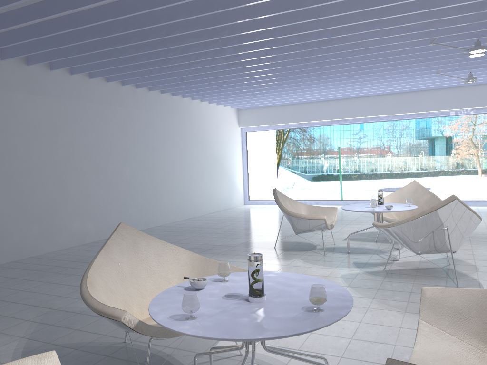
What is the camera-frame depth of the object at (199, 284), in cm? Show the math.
Opposite edges: (189, 283), (207, 280)
Real size across the view ≈ 8.1 cm
Size in pixels = √((207 − 189)² + (283 − 280)²) = 18 px
Focal length ≈ 420 px
Depth = focal length × real size / size in pixels = 420 × 8.1 / 18 = 189.0 cm
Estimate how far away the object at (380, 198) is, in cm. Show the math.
Opposite edges: (380, 189), (380, 205)
Real size across the view ≈ 18.4 cm
Size in pixels = 205 − 189 = 16 px
Depth = focal length × real size / size in pixels = 420 × 18.4 / 16 = 483.0 cm
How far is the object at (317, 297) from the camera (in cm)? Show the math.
Opposite edges: (317, 283), (317, 312)
Real size across the view ≈ 10.4 cm
Size in pixels = 312 − 283 = 29 px
Depth = focal length × real size / size in pixels = 420 × 10.4 / 29 = 150.6 cm
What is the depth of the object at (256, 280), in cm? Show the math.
Opposite edges: (256, 253), (257, 302)
Real size across the view ≈ 19.9 cm
Size in pixels = √((257 − 256)² + (302 − 253)²) = 49 px
Depth = focal length × real size / size in pixels = 420 × 19.9 / 49 = 170.6 cm
